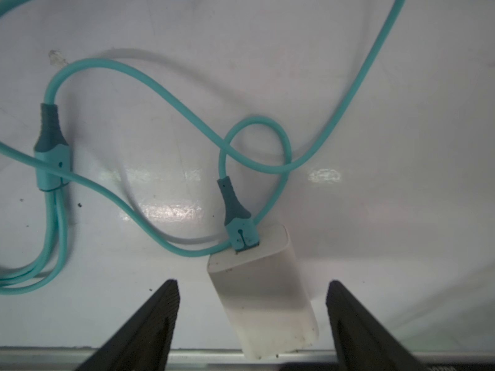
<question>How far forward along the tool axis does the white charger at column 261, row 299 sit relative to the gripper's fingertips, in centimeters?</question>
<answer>roughly 0.6 centimeters</answer>
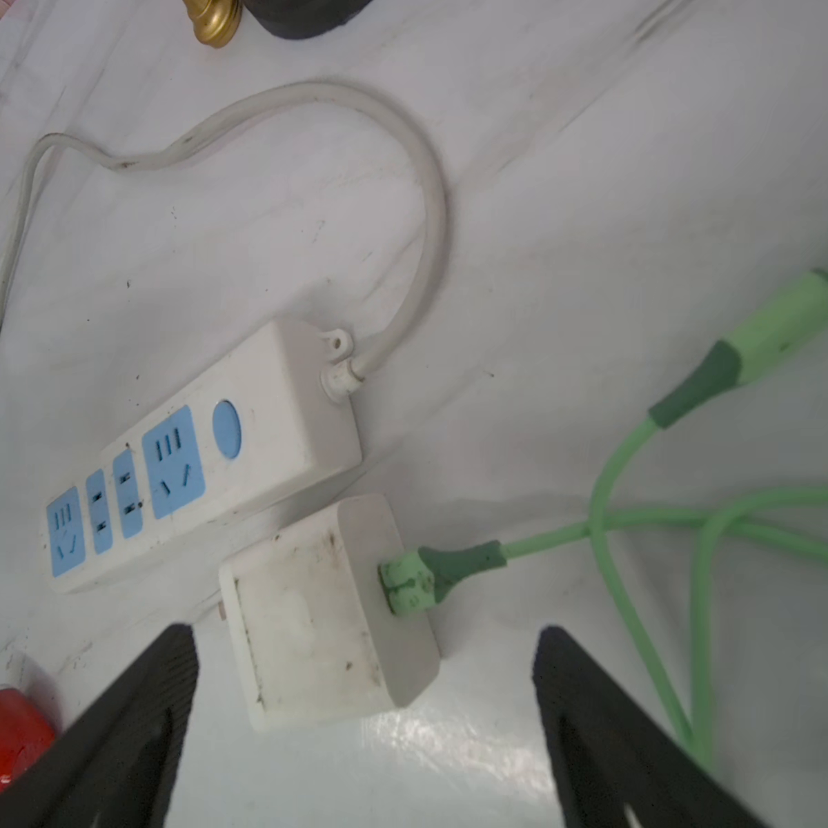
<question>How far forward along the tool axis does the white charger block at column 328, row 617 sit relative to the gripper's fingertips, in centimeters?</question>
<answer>roughly 2.7 centimeters</answer>
